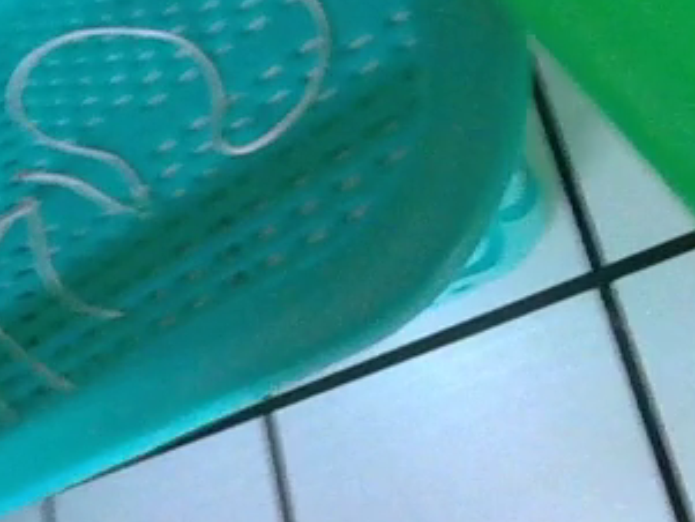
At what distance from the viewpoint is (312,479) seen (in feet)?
0.79

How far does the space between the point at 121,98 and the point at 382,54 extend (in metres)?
0.10

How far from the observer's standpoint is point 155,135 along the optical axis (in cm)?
29.2

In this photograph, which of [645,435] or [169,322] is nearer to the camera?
[645,435]

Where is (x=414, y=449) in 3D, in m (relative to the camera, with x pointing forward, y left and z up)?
(0.224, -0.016, -0.046)

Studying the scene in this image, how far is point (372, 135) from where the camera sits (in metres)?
0.24

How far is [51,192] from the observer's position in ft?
1.05

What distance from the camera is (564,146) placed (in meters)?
0.21

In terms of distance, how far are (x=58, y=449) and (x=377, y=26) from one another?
0.15m

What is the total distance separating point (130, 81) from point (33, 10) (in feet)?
0.24

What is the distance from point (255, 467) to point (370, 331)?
15.2 centimetres

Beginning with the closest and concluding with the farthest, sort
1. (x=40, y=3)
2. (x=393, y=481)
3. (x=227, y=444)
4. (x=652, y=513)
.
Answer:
(x=652, y=513) → (x=393, y=481) → (x=227, y=444) → (x=40, y=3)

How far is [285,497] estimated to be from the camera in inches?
9.62

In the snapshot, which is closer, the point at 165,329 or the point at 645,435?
the point at 645,435

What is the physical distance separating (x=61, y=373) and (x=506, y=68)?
23.2cm

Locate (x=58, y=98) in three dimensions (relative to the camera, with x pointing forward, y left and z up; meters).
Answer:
(0.326, 0.105, 0.059)

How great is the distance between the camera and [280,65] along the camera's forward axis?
264 mm

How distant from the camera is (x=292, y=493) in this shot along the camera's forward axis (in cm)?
24.3

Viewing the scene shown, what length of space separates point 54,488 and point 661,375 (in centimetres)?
12.4

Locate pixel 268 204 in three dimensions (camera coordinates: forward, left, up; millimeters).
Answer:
(258, 22, 16)

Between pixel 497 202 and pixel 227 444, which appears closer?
pixel 497 202

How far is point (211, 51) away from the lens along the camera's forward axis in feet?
0.93

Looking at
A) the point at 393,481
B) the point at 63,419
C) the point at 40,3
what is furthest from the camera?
the point at 40,3
